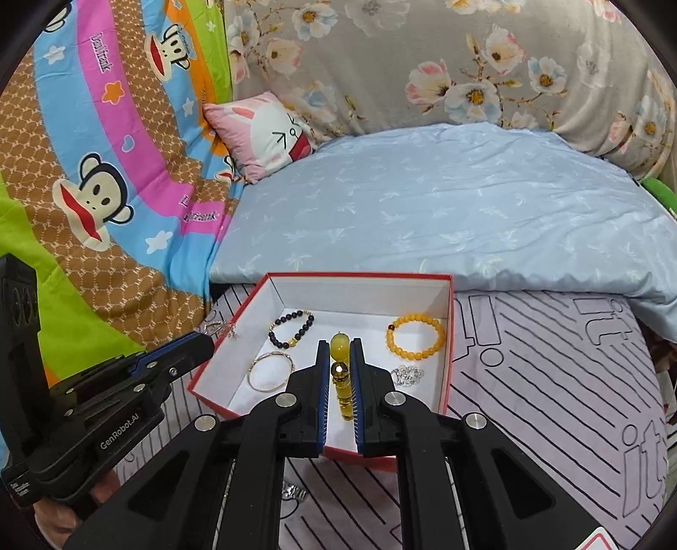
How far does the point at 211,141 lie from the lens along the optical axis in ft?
2.285

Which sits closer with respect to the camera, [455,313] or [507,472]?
[507,472]

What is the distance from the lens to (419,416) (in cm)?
6.6

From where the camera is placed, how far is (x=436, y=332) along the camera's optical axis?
10.84 inches

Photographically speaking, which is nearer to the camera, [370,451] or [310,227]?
[370,451]

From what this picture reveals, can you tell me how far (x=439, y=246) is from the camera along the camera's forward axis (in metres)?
0.335

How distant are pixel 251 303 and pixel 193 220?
354 millimetres

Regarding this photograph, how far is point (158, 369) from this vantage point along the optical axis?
0.107 metres

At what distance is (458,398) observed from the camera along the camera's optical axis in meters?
0.212

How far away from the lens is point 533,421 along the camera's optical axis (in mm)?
166

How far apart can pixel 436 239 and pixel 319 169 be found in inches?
20.13

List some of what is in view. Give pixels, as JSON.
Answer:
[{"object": "yellow bead bracelet", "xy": [342, 372]}]

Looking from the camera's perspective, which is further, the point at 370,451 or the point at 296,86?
the point at 296,86

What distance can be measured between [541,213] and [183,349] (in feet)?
1.691

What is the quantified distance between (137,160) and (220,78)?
51.6cm

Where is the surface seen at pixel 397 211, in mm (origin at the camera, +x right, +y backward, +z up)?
(99, -433, 126)

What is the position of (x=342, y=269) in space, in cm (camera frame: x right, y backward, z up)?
(0.3, -34.7, 2.0)

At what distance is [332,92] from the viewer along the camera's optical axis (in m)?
0.807
